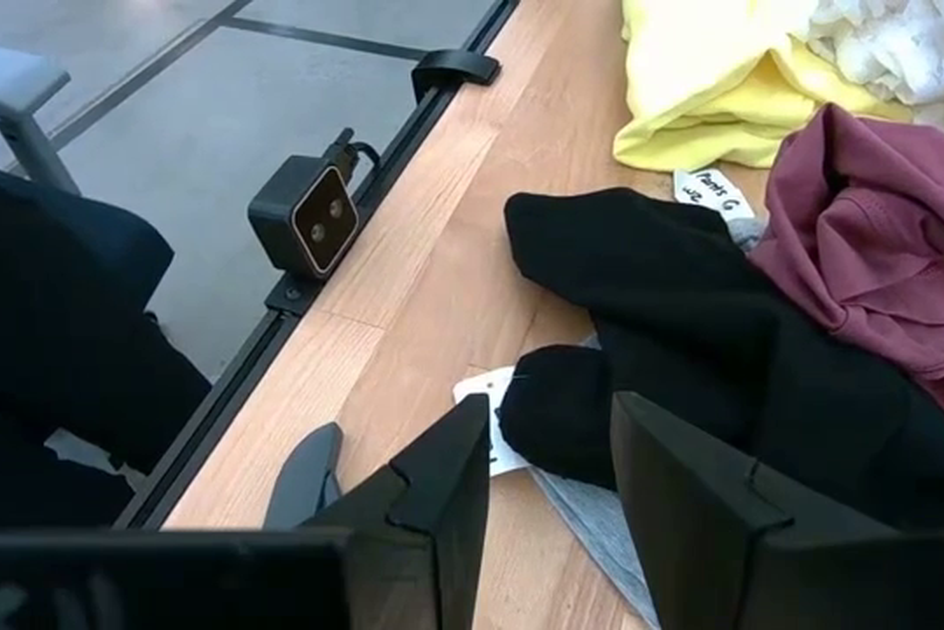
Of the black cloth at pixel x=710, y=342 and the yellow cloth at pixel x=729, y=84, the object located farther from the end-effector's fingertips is the yellow cloth.
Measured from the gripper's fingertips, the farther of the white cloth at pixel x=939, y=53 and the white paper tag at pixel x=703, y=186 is the white cloth.
